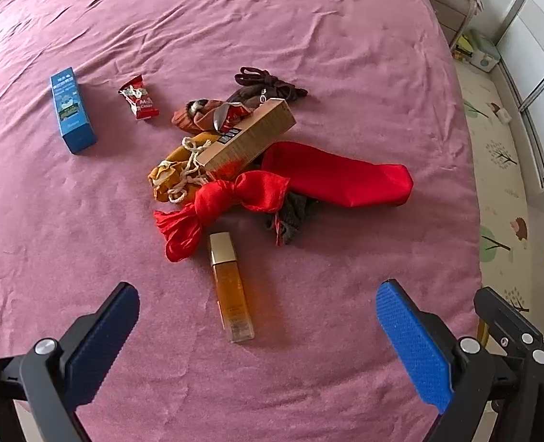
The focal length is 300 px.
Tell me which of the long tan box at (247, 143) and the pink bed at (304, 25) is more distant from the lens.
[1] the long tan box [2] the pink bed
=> 2
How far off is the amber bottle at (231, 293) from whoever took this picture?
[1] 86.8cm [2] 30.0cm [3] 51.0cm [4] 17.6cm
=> 2
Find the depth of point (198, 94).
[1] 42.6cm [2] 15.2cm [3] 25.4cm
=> 1
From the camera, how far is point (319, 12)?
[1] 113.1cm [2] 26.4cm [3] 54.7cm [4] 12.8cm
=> 3
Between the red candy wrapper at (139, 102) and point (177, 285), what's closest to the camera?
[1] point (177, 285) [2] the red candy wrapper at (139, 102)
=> 1
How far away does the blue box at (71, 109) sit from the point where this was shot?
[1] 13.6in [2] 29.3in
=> 1
